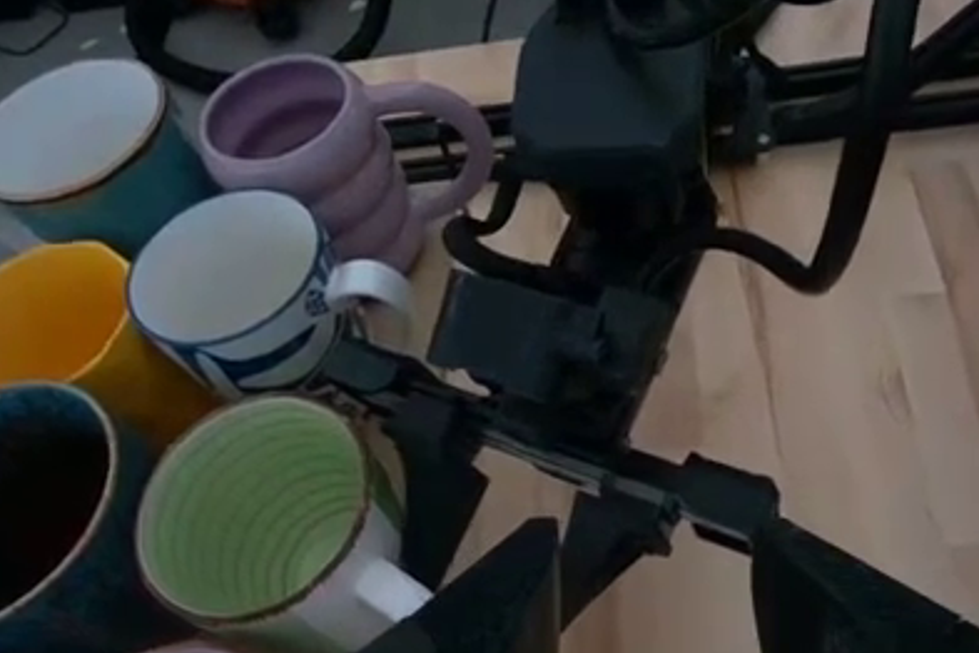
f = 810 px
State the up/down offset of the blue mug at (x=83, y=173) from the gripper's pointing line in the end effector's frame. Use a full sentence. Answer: In the wrist view, the vertical jog that puts the tool tip in line with the blue mug at (x=83, y=173) is 3.8 centimeters up.
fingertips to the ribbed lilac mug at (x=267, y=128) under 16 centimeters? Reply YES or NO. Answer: NO
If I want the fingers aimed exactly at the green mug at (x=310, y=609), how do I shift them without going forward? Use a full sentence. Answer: The horizontal and vertical correction to target the green mug at (x=310, y=609) is 10.1 centimeters to the left and 8.8 centimeters down.
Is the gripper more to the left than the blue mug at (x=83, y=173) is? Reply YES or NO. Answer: NO
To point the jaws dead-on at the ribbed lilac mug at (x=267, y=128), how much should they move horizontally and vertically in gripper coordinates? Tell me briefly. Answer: Shift 17.6 centimeters to the left and 5.6 centimeters up.
